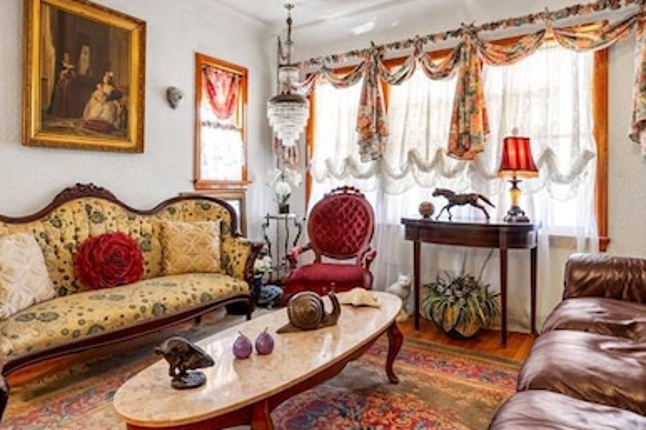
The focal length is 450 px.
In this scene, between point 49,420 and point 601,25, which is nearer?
point 49,420

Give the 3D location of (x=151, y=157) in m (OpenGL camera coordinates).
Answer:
(-1.39, 0.48, -3.56)

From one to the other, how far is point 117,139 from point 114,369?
1.61 m

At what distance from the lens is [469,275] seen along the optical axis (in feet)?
11.9

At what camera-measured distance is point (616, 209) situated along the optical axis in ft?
10.3

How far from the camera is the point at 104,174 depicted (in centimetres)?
326

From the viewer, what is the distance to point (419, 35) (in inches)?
149

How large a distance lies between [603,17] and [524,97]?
0.73 m

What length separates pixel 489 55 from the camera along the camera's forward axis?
3376mm

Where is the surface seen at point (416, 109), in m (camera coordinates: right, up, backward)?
(0.83, 0.95, -3.88)

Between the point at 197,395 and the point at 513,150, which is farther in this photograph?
the point at 513,150

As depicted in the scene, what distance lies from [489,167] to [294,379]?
257 cm

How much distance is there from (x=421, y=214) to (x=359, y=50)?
5.39 ft

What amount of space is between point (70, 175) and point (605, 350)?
3.20 meters

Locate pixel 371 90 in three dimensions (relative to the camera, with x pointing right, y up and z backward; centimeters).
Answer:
(44, 114, -396)

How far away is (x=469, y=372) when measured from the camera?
2693 millimetres

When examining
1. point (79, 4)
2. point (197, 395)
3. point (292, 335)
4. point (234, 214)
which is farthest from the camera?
point (234, 214)

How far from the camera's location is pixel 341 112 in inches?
169

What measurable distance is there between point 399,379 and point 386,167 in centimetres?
201

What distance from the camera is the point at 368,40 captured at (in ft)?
13.4

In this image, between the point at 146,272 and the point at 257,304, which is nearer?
the point at 146,272

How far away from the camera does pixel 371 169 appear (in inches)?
163

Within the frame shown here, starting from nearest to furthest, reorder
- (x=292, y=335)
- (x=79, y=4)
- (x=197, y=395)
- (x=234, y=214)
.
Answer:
(x=197, y=395)
(x=292, y=335)
(x=79, y=4)
(x=234, y=214)
